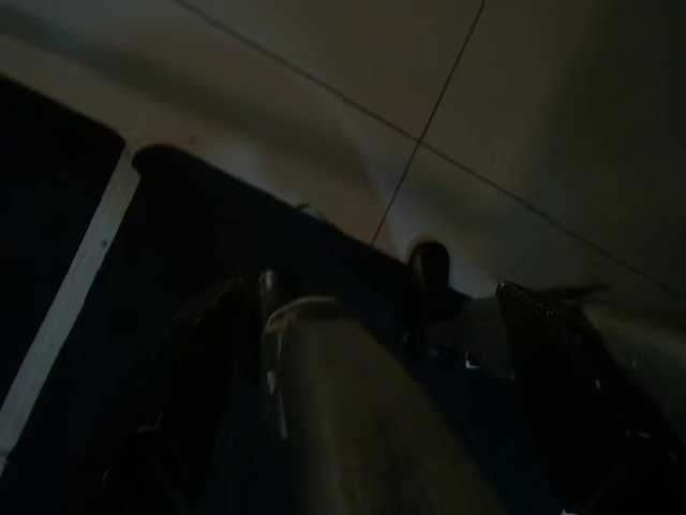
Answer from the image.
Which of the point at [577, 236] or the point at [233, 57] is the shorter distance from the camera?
the point at [233, 57]
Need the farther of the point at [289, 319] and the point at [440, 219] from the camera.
the point at [440, 219]
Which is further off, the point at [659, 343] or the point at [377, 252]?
the point at [377, 252]
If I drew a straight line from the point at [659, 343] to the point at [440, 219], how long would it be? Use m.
0.386 meters
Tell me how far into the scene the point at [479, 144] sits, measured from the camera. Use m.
0.651 meters
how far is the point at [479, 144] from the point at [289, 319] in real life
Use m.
0.475 meters
